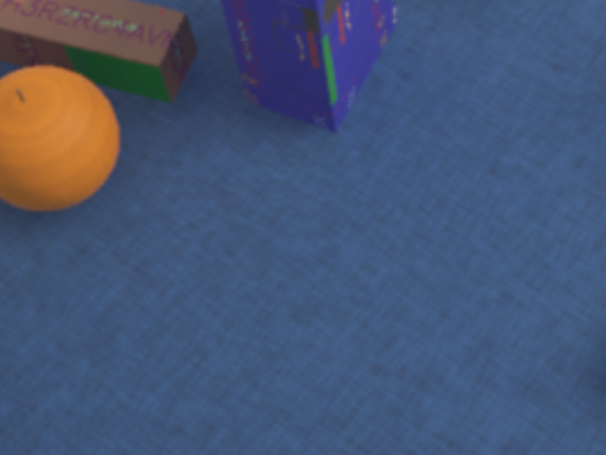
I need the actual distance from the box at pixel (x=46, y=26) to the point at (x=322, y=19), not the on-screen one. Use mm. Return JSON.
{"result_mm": 199}
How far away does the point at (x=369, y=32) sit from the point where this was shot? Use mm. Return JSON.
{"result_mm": 676}
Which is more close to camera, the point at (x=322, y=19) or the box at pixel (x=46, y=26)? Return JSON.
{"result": "point at (x=322, y=19)"}
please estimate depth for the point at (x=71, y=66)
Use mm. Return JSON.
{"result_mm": 713}
